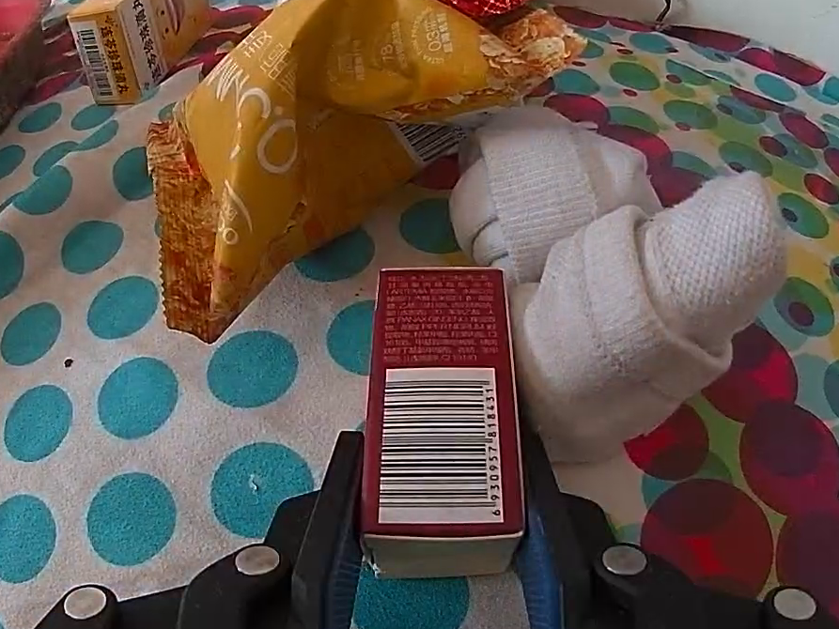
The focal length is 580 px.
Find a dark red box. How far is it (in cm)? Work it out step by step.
Pixel: (445, 409)
Opposite edges: (366, 421), (517, 421)
Apparent span = 517 - 366 = 151 px
Real span ≈ 2.8 cm
Depth = focal length · real span / apparent span = 580 · 2.8 / 151 = 10.8 cm
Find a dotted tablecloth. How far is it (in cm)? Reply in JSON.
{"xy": [65, 419], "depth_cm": 13.2}
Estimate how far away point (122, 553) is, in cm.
11.1
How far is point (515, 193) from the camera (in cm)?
12.8
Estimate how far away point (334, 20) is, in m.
0.120
